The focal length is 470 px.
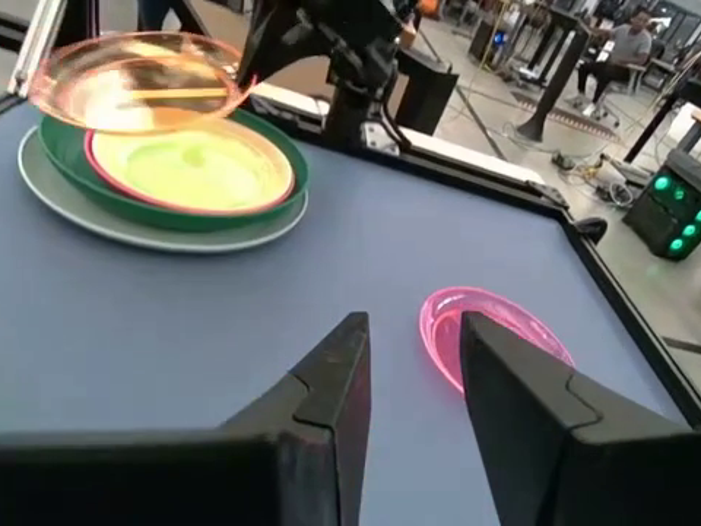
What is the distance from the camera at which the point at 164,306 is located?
352 millimetres

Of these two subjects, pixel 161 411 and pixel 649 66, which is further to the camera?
pixel 649 66

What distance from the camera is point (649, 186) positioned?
125.26 inches

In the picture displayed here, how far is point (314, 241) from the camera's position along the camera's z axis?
47.5 centimetres

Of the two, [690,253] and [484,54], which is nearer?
[690,253]

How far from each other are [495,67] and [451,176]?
16.562 feet

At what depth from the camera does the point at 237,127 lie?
53.2 centimetres

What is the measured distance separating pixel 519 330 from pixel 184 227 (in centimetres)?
32.2

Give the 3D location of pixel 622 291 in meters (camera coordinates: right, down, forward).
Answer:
(0.339, 0.035, 0.583)

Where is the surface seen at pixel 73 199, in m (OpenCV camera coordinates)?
(-0.224, -0.051, 0.390)

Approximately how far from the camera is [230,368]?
32.7 cm

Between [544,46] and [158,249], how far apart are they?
5.322 metres

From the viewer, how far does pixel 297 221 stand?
0.471 meters

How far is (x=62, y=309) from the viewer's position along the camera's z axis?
12.70 inches

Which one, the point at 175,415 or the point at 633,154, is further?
the point at 633,154

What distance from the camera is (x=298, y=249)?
458 mm

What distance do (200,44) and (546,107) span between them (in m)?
4.034

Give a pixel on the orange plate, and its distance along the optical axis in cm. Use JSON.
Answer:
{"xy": [139, 73], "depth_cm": 35.1}
